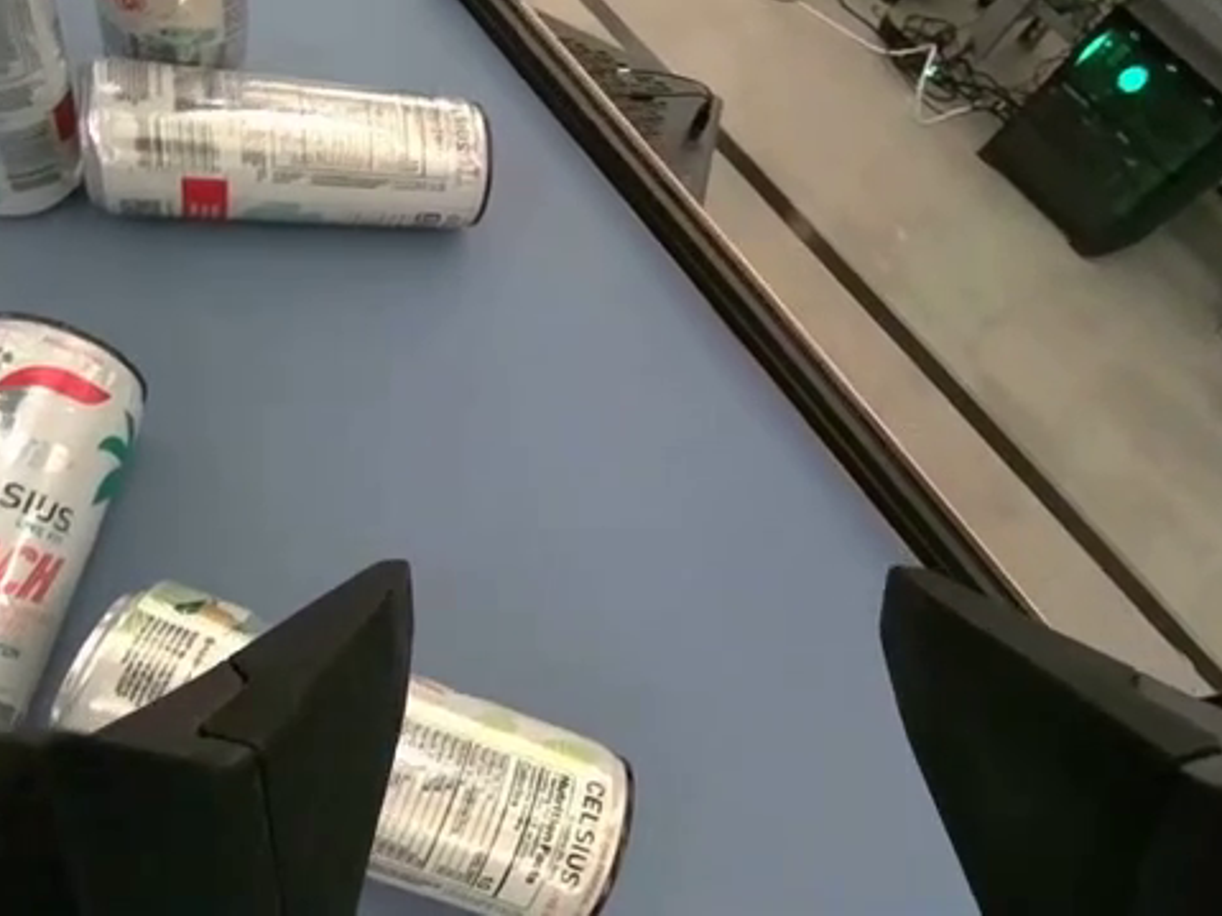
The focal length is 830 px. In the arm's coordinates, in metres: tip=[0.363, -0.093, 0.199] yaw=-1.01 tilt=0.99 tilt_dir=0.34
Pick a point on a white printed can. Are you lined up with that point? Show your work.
White printed can: pixel (213, 146)
Spot straight below the gripper: (457, 808)
Gap right in the image ≈ -0.118 m
Gap up in the image ≈ 0.226 m
Image right, in the arm's axes = (cos(yaw), sin(yaw)) = (cos(-1.01), sin(-1.01)) = (0.532, -0.847)
Image up, in the arm's axes = (-sin(yaw), cos(yaw)) = (0.847, 0.532)
Move = gap right × image right + gap up × image up = -0.118 × (0.532, -0.847) + 0.226 × (0.847, 0.532) = (0.129, 0.220) m
Goal = tip + move = (0.363, -0.093) + (0.129, 0.220) = (0.492, 0.127) m
Length of the move = √(0.129² + 0.220²) = 0.255 m
Lined up (within 0.02 m)? 0.255 ≥ 0.02, so no
